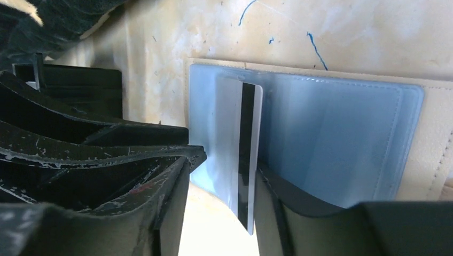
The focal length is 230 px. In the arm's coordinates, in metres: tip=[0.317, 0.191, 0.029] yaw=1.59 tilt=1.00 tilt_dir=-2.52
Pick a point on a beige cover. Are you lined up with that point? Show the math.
Beige cover: pixel (430, 159)
Where the gripper would land if lowered vertically: (228, 159)
Gap right in the picture ≈ 0.101 m
Gap up in the picture ≈ 0.013 m
Picture right, in the arm's axes = (cos(yaw), sin(yaw)) = (cos(1.59), sin(1.59)) = (-0.019, 1.000)
Picture up, in the arm's axes = (-sin(yaw), cos(yaw)) = (-1.000, -0.019)
Move = gap right * picture right + gap up * picture up = 0.101 * (-0.019, 1.000) + 0.013 * (-1.000, -0.019) = (-0.015, 0.101) m
Target = tip + move = (0.317, 0.191) + (-0.015, 0.101) = (0.302, 0.292) m
Length of the move = sqrt((-0.015)^2 + 0.101^2) = 0.102 m
Lined up (within 0.02 m)? 0.102 >= 0.02, so no
